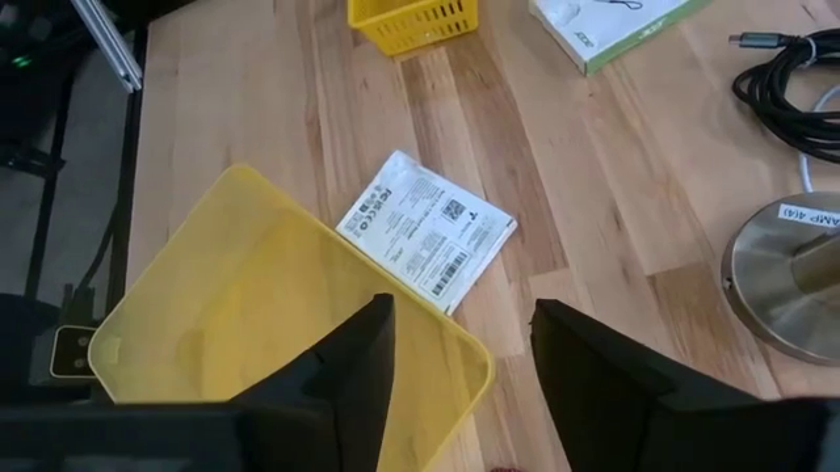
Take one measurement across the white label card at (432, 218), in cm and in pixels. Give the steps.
Actual span ≈ 8.4 cm
Opposite edges: (391, 275), (456, 185)
Apparent span = sqrt((456 - 391)^2 + (275 - 185)^2) = 111 px
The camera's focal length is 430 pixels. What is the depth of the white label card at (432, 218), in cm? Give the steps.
Depth = focal length * actual span / apparent span = 430 * 8.4 / 111 = 32.5 cm
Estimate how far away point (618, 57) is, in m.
0.337
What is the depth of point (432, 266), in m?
0.311
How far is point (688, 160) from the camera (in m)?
0.296
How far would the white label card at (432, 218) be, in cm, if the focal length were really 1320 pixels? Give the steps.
Depth = focal length * actual span / apparent span = 1320 * 8.4 / 111 = 99.9 cm
